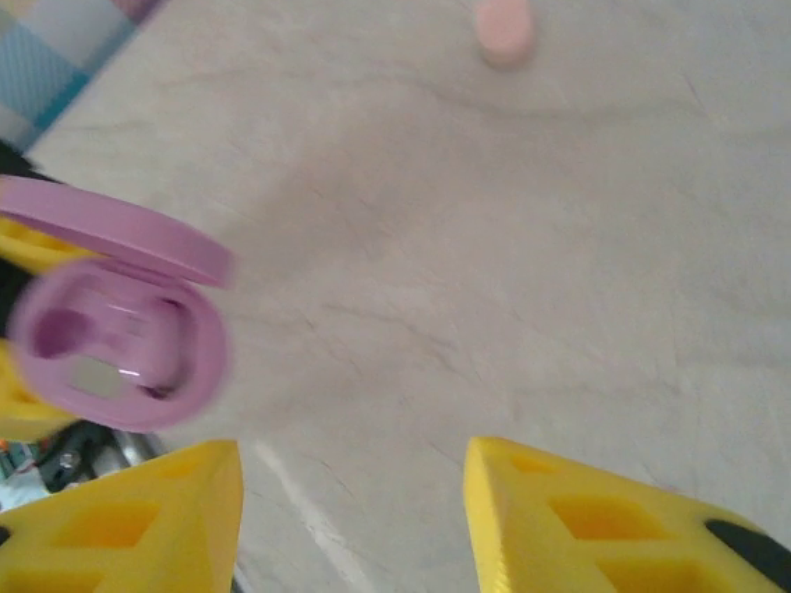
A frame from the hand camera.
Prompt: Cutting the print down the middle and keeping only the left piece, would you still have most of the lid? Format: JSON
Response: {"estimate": "yes"}

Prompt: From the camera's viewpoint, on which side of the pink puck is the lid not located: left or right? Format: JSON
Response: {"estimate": "right"}

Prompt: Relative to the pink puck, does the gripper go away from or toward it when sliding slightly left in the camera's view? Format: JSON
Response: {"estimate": "away from"}

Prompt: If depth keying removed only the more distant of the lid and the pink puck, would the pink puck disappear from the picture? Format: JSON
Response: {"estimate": "yes"}

